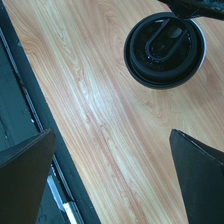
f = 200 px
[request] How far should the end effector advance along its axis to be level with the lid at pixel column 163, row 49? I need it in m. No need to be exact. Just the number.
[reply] 0.11
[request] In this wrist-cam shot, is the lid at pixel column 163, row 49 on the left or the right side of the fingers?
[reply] right
